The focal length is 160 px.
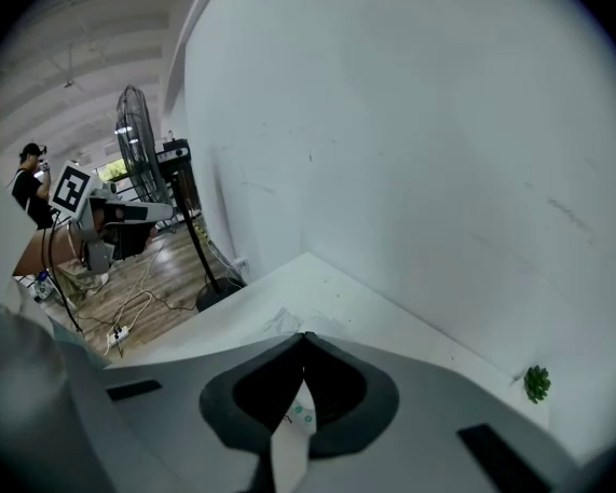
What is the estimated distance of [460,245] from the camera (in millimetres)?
197

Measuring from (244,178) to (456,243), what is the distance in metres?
0.680

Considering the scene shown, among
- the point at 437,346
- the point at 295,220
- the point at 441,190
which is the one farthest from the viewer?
the point at 295,220

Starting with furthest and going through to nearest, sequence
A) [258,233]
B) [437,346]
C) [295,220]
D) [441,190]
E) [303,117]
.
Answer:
[258,233] → [295,220] → [303,117] → [437,346] → [441,190]

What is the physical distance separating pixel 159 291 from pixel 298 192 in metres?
1.524

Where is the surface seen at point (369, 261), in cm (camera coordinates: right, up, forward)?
(13.2, -3.2, 33.5)

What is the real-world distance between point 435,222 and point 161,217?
1.375 feet

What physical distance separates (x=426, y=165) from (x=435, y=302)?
0.785 ft

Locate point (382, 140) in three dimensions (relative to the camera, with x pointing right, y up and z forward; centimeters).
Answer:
(12.1, 17.5, 22.9)

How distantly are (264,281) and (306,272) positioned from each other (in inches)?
4.09

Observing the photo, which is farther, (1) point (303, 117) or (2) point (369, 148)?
(1) point (303, 117)

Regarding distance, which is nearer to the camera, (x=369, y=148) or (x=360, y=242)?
(x=369, y=148)

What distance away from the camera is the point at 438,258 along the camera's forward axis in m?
0.228

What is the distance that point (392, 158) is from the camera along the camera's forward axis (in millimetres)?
230

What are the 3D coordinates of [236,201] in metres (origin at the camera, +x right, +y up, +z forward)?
(-0.340, 0.219, 0.733)

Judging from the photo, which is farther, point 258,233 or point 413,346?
point 258,233

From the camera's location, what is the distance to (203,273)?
51.63 inches

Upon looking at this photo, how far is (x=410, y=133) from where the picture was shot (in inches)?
7.63

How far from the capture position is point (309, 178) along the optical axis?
1.223ft

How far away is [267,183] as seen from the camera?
504 millimetres

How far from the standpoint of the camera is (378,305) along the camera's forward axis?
0.316 m

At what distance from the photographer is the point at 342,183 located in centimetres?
31.6

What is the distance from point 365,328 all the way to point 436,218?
227 mm
